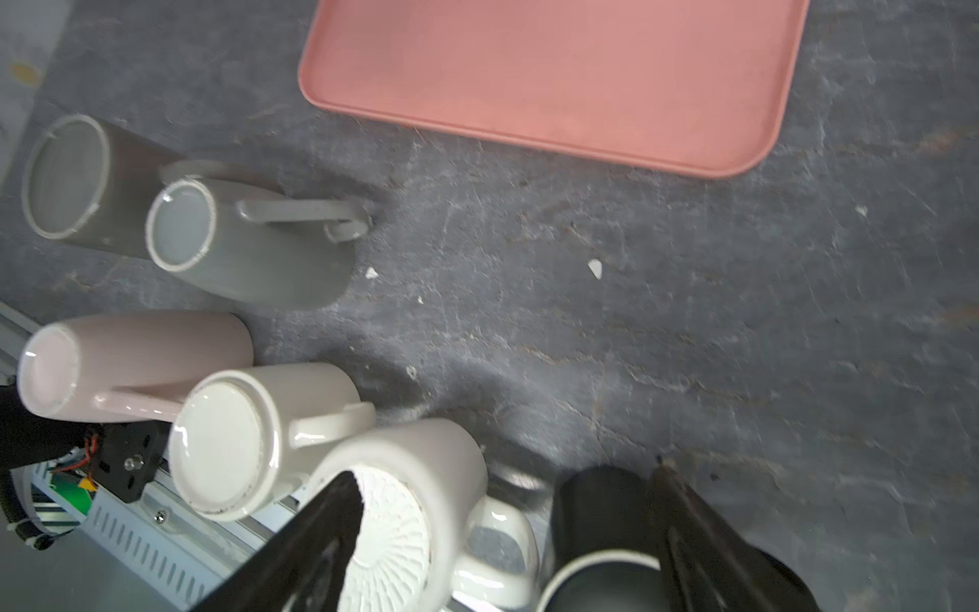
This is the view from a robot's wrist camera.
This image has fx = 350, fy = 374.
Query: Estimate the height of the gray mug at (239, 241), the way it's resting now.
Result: 10.3 centimetres
